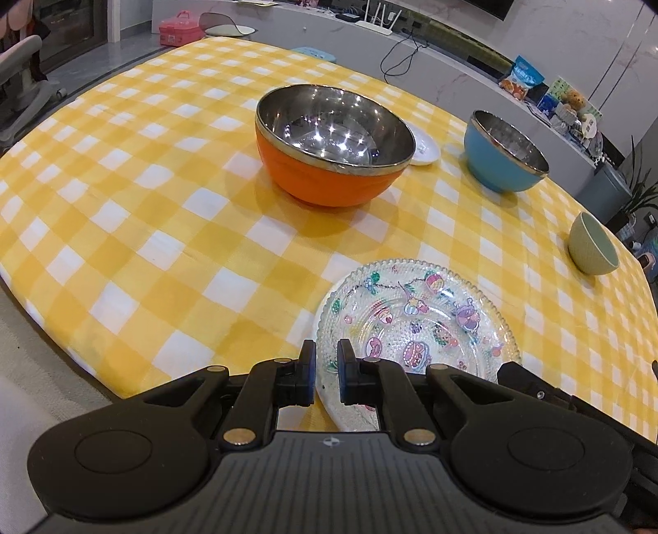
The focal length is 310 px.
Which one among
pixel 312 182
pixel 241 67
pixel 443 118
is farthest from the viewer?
pixel 443 118

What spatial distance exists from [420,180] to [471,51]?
5.424 ft

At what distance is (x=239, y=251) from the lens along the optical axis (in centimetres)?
21.2

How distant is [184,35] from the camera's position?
123.4 cm

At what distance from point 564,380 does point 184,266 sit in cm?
34.8

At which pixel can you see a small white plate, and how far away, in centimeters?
(425,148), 34.7 centimeters

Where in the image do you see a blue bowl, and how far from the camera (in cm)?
(498, 164), 30.6 cm

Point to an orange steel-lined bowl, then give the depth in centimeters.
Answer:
[329,176], 19.0 centimeters

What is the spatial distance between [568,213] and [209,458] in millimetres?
592

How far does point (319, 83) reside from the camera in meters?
0.399

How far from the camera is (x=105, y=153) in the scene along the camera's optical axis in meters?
0.232

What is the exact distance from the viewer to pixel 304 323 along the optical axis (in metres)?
0.195

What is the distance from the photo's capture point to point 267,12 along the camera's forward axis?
48.95 inches

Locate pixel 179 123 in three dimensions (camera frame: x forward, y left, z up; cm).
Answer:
(27.8, 16.3, 16.4)

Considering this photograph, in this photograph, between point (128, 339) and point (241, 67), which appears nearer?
point (128, 339)

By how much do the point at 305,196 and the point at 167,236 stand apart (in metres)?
0.107

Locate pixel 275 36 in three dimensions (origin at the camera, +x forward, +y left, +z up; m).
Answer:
(1.350, 0.304, 1.359)

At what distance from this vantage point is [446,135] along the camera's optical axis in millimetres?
404

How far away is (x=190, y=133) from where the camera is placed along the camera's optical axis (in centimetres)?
27.2

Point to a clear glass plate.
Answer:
(419, 321)

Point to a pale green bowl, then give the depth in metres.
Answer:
[592,250], 0.286 metres

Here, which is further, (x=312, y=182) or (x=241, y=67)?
(x=241, y=67)

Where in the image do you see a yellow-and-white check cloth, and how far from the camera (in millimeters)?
(123, 226), 197 millimeters
